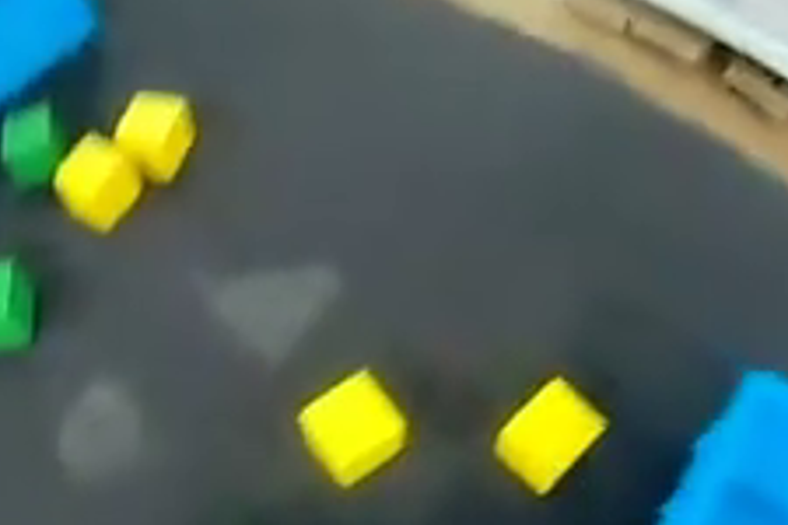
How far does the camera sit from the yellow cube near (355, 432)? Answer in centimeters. Estimated at 28.9 cm.
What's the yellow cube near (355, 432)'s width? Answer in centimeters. Maybe 3.6 cm.
